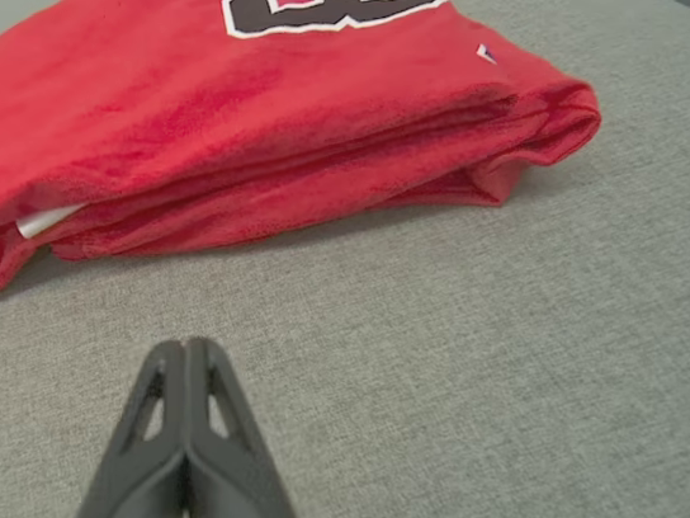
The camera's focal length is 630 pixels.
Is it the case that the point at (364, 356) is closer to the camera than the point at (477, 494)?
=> No.
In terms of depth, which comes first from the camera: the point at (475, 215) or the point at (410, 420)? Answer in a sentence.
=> It's the point at (410, 420).
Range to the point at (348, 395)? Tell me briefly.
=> Close to 18 cm.
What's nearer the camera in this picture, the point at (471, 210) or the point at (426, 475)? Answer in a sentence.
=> It's the point at (426, 475).
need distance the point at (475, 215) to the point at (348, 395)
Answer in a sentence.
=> My estimate is 8 cm.
